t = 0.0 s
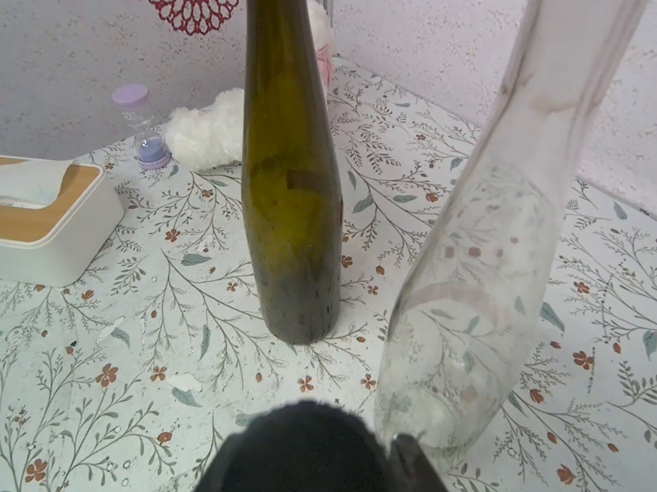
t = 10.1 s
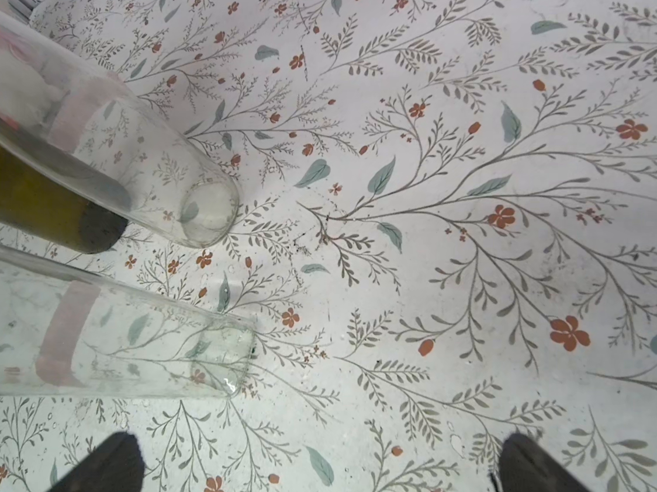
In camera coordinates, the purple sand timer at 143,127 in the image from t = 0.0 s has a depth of 520 mm.
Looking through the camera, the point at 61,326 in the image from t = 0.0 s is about 389 mm away.
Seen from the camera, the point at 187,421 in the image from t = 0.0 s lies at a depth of 332 mm.
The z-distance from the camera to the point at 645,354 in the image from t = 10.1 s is 217 mm.
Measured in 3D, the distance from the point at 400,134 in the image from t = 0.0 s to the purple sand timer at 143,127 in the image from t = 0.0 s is 369 mm.
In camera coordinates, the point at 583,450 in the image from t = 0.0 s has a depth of 318 mm.
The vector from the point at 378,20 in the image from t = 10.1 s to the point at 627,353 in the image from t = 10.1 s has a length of 314 mm.
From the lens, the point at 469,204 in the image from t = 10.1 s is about 279 mm away.
